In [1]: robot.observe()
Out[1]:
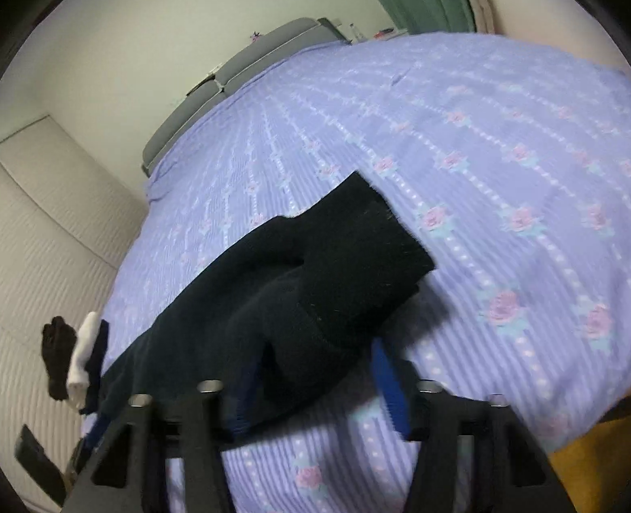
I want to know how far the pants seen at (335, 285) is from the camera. ~11.1 cm
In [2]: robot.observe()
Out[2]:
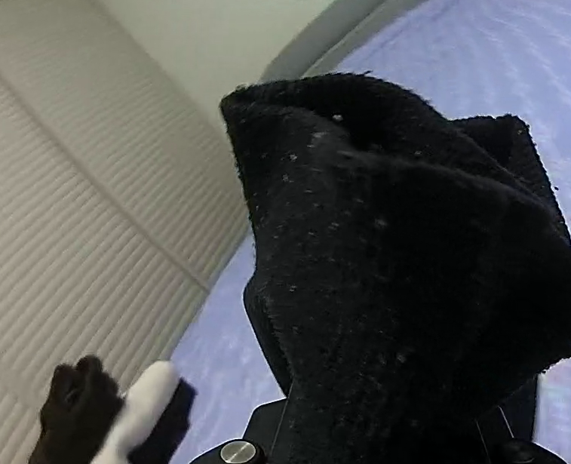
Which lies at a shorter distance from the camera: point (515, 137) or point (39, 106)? Point (515, 137)
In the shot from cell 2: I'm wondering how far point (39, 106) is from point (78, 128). ~22.0 cm
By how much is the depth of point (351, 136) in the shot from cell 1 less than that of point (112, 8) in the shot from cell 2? 211.1 cm
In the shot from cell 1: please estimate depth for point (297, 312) ~11.8 cm
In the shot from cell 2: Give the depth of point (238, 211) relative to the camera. ~239.7 cm
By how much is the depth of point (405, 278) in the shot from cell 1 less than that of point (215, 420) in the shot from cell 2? 46.4 cm
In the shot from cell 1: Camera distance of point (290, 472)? ~12.1 cm
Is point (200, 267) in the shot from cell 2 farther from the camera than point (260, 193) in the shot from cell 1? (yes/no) Yes
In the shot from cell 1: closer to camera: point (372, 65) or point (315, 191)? Point (315, 191)
